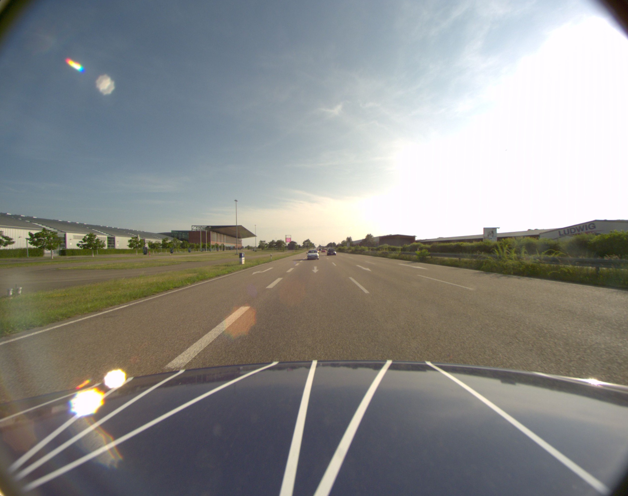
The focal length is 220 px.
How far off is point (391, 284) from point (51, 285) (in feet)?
78.4

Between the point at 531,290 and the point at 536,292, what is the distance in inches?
10.2

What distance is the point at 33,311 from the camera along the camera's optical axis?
6.84 metres

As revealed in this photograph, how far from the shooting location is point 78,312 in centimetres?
639

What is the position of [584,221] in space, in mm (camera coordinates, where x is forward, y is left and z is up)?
(43341, -52985, 5633)

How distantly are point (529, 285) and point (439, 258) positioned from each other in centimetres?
1167

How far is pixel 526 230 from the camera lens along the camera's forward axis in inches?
3025

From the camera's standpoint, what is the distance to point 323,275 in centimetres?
1327

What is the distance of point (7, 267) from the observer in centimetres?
2716

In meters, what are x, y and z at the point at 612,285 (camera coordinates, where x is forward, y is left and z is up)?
(2.13, -2.87, -0.34)

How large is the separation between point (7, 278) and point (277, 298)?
88.7 feet

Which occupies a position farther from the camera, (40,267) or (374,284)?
(40,267)

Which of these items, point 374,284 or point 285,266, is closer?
point 374,284

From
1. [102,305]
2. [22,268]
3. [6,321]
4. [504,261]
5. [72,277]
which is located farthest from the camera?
[22,268]

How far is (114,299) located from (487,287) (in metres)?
13.6

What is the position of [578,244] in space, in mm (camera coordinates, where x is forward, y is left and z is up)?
(24613, -29439, 621)

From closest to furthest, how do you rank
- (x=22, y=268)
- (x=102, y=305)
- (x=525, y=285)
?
(x=102, y=305), (x=525, y=285), (x=22, y=268)

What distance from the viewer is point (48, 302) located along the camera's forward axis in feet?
25.8

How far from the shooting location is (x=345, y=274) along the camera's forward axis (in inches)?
527

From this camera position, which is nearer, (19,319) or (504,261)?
(19,319)

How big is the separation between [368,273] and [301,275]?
13.8 ft

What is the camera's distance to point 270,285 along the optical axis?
10275 millimetres

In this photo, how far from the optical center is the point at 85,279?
19.3m
